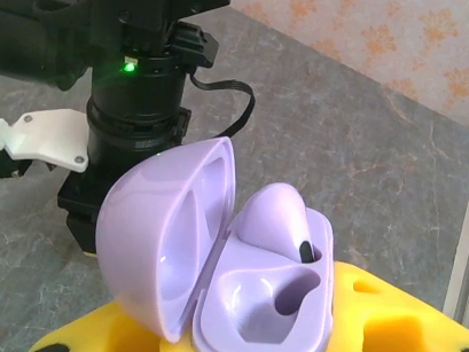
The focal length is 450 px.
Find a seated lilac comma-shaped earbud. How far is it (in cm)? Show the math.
Pixel: (273, 219)
Edges: (244, 205), (309, 229)
Span in the image = √((309 - 244)² + (229 - 205)²) = 69 px
True span ≈ 1.3 cm
Depth = focal length · true span / span in the image = 450 · 1.3 / 69 = 8.5 cm
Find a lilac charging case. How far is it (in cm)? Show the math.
Pixel: (178, 270)
Edges: (101, 270), (333, 270)
Span in the image = 333 - 101 = 232 px
True span ≈ 3.7 cm
Depth = focal length · true span / span in the image = 450 · 3.7 / 232 = 7.2 cm
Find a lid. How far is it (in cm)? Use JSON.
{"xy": [163, 216], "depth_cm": 6.1}
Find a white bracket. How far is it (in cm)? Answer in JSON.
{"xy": [51, 138], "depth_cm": 31.2}
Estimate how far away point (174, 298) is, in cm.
6.4
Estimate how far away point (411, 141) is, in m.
0.594
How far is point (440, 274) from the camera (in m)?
0.443
